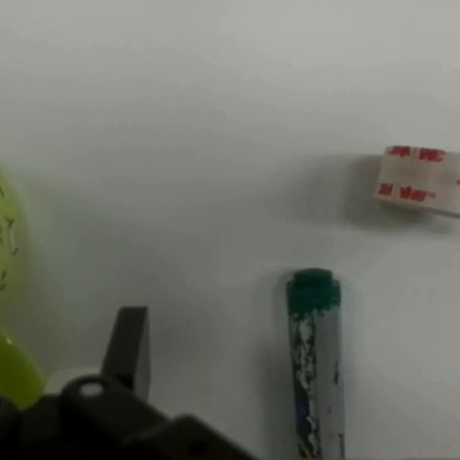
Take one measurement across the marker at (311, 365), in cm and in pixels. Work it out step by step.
Real span: about 1.9 cm
Edges: (290, 366), (341, 364)
Span in the image = sqrt((341 - 290)^2 + (366 - 364)^2) = 51 px
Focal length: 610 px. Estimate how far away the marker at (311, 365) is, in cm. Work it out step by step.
Distance = focal length * real span / span in the image = 610 * 1.9 / 51 = 22.7 cm
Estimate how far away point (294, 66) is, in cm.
22.3
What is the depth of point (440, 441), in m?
0.251
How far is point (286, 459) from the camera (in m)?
0.246
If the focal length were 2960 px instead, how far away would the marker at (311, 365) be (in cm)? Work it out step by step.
Distance = focal length * real span / span in the image = 2960 * 1.9 / 51 = 110.3 cm
